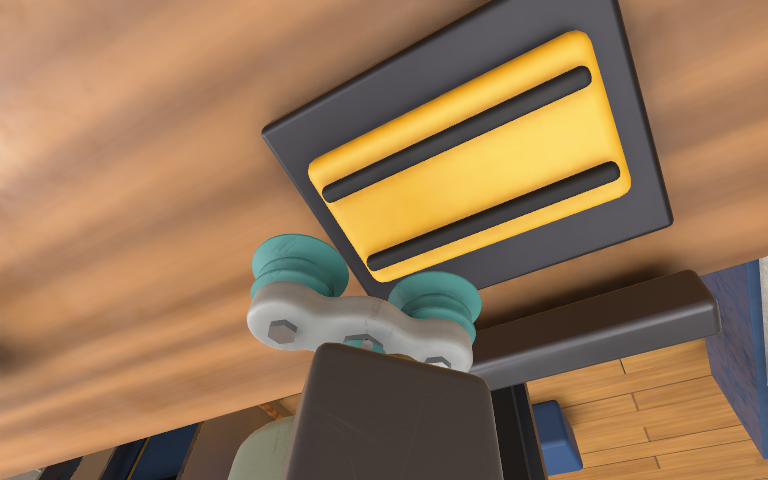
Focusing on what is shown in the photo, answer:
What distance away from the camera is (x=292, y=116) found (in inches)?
8.09

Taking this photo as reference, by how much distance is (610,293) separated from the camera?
0.263 metres

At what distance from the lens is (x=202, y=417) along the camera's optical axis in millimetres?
411

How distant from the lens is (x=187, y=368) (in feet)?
1.195

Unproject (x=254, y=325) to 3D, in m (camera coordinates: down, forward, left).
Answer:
(0.025, 0.131, 0.038)

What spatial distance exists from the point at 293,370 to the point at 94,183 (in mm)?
195

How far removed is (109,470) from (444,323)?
6.291ft

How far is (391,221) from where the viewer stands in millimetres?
211

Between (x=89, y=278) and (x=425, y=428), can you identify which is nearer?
(x=425, y=428)

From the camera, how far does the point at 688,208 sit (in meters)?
0.245

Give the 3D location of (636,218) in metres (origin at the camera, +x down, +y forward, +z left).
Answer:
(-0.010, 0.211, -0.120)

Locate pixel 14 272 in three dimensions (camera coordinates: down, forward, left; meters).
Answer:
(0.022, 0.306, 0.255)

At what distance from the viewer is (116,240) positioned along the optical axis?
11.13 inches

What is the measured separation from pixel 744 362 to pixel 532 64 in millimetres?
1252

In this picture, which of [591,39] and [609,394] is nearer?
[591,39]

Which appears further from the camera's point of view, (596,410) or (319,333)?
(596,410)

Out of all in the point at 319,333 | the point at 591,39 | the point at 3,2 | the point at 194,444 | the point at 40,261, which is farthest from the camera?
the point at 194,444

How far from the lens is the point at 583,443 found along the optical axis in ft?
6.267

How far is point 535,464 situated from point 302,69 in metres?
0.900

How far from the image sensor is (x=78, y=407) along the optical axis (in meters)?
0.412

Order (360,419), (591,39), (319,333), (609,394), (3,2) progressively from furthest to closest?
1. (609,394)
2. (3,2)
3. (591,39)
4. (319,333)
5. (360,419)

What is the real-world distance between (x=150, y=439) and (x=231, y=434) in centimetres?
34.0

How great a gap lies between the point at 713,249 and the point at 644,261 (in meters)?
0.037
